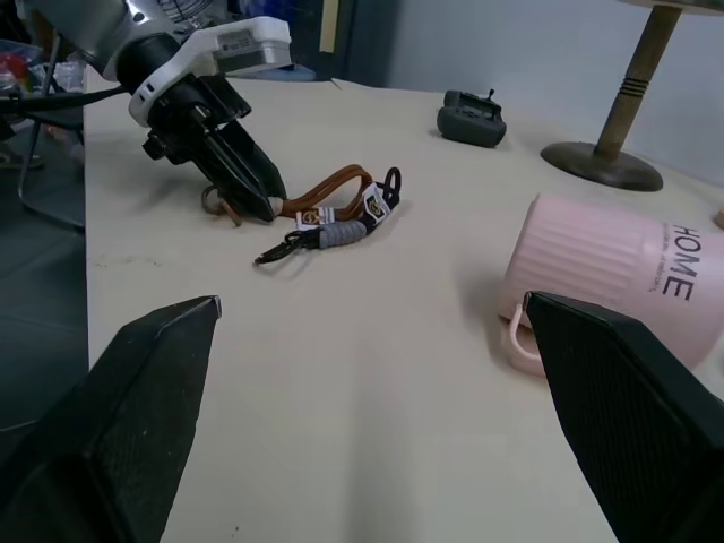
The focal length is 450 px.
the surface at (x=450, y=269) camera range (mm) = 304
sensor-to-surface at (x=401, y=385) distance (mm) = 208
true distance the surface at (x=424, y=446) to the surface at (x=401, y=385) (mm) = 33
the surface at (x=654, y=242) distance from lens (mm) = 217
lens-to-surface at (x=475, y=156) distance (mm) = 557
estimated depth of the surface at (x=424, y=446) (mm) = 181
